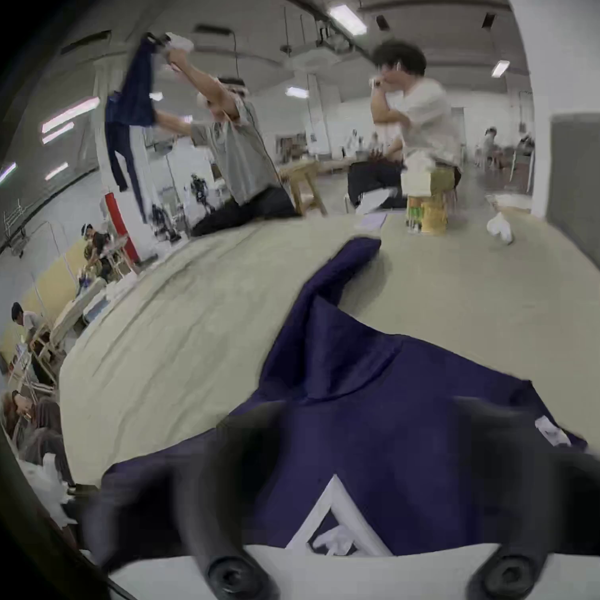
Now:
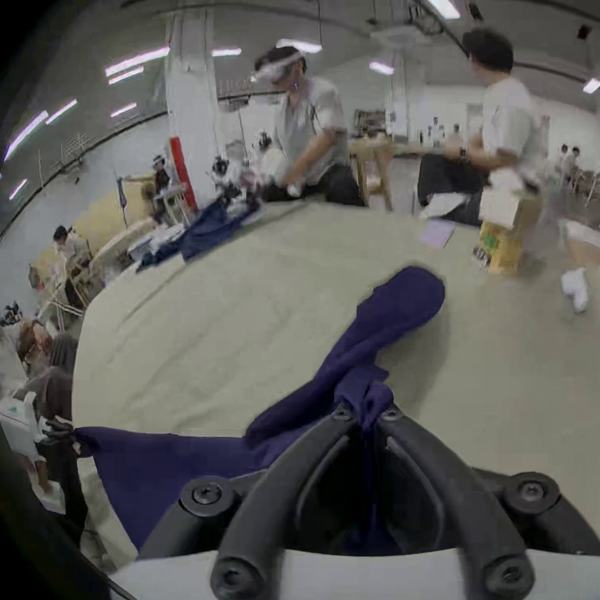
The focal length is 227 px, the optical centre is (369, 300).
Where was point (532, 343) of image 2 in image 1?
[470, 270]
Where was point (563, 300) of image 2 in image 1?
[491, 238]
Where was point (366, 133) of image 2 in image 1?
[290, 157]
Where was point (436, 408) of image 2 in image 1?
[403, 327]
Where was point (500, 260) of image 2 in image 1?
[429, 224]
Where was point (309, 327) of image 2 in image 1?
[280, 304]
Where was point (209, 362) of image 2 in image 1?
[195, 358]
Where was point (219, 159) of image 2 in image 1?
[154, 207]
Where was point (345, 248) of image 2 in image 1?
[295, 247]
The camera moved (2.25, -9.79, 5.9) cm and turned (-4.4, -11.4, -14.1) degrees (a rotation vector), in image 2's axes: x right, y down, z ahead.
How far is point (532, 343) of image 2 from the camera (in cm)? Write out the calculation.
Same point in image 1: (470, 270)
Lens distortion: too large to triangulate
Estimated depth ≈ 30.2 cm
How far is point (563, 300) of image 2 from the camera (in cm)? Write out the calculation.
Same point in image 1: (491, 238)
Lens distortion: too large to triangulate
Estimated depth ≈ 36.8 cm
